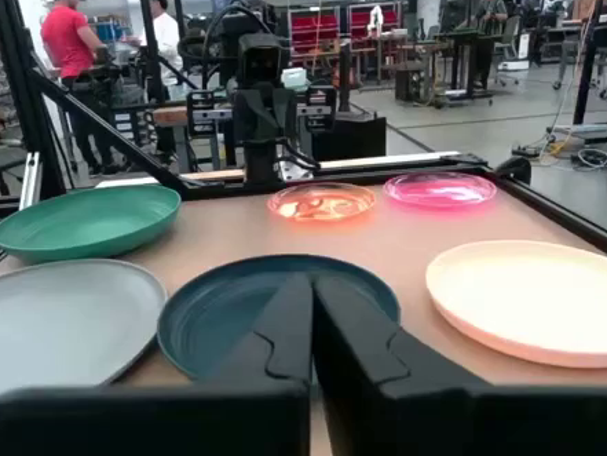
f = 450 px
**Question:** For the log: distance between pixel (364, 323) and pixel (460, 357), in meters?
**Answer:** 0.31 meters

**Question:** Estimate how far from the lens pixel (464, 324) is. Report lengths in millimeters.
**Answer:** 379 millimeters

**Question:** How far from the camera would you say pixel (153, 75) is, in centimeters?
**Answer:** 245 centimeters

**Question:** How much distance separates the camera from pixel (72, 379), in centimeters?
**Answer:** 33 centimeters

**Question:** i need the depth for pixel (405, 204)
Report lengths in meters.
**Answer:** 0.67 meters

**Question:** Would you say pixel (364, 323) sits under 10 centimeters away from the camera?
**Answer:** yes

